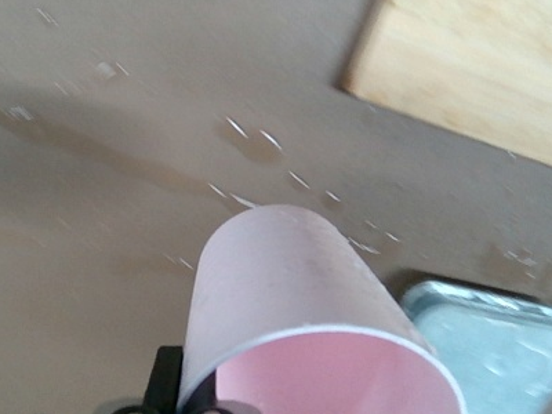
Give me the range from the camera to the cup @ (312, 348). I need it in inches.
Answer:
7.7 inches
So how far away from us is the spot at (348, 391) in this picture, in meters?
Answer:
0.183 meters
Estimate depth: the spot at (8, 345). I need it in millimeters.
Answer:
357 millimeters
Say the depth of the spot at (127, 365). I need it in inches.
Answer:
15.2 inches
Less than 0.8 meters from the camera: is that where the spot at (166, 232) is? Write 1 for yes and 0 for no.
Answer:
1
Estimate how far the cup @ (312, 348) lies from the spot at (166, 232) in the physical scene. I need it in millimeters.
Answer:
178 millimeters
